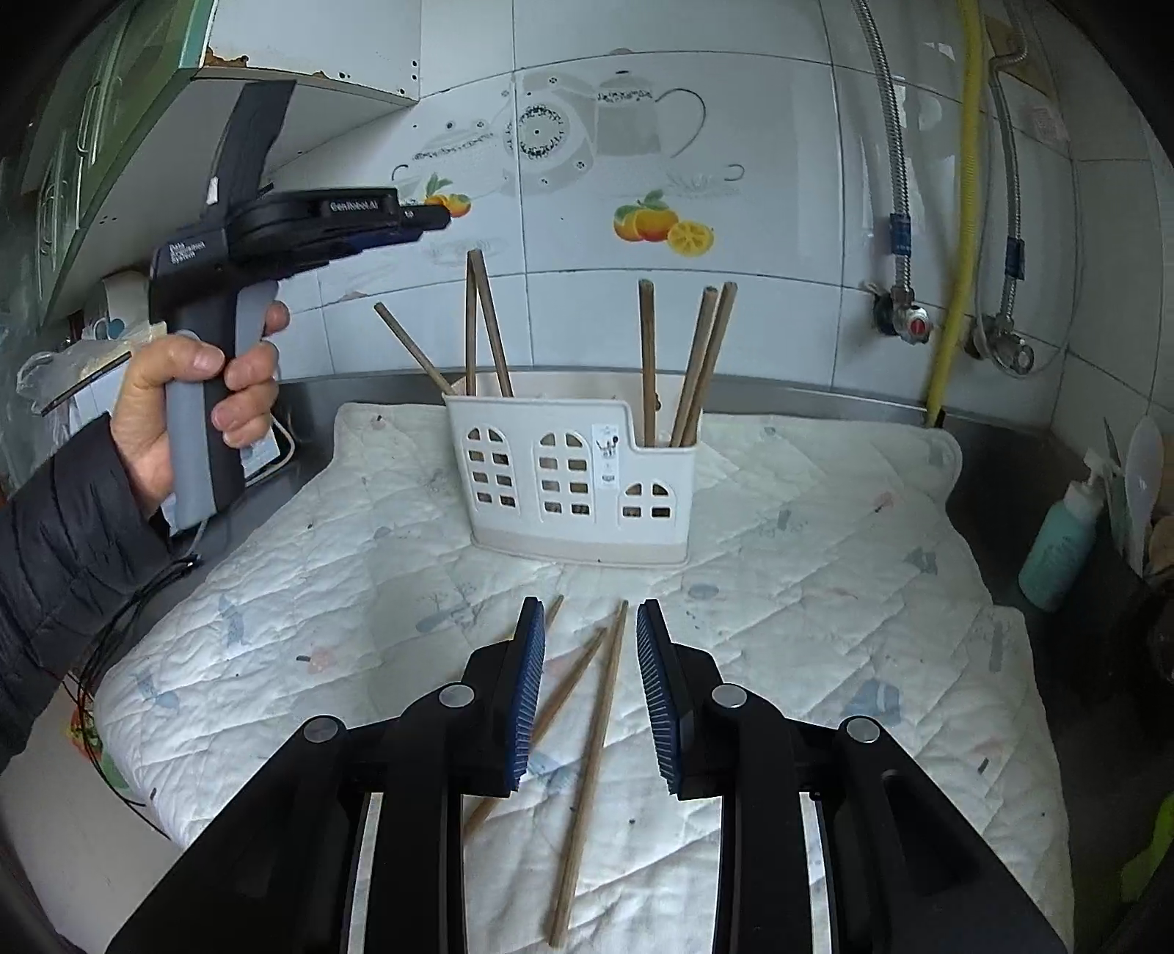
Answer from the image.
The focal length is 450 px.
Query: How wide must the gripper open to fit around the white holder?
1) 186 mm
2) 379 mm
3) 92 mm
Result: 1
